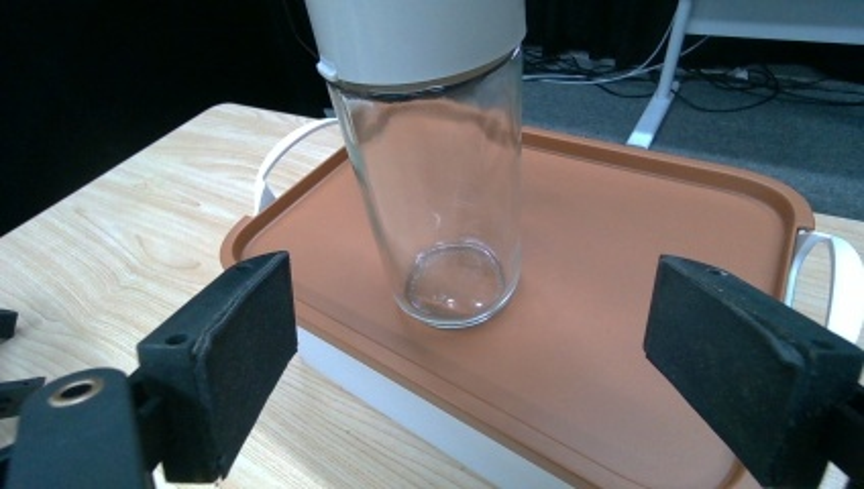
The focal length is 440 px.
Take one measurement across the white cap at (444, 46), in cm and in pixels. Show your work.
Physical size: about 5.5 cm
Edges: (316, 46), (518, 46)
Size in the image = 518 - 316 = 202 px
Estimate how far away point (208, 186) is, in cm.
47.4
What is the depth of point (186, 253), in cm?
39.8
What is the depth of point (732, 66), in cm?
165.8
